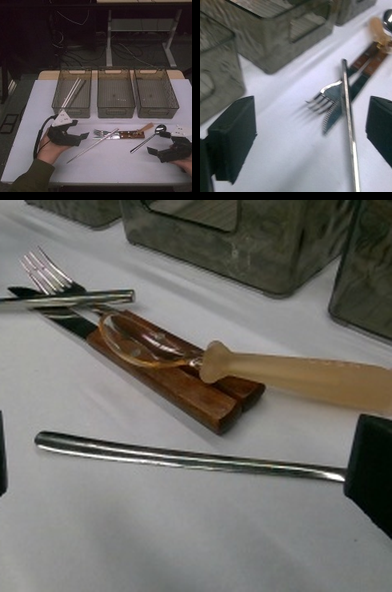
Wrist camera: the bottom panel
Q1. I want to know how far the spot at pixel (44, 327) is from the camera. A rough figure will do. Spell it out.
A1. eight inches

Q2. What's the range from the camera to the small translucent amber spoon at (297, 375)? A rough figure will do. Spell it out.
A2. six inches

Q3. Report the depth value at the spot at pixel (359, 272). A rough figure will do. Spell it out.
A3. seven inches

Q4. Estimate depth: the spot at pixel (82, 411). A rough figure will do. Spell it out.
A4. seven inches

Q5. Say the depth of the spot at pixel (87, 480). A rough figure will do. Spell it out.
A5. six inches

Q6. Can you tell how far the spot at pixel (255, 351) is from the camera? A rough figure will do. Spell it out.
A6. seven inches

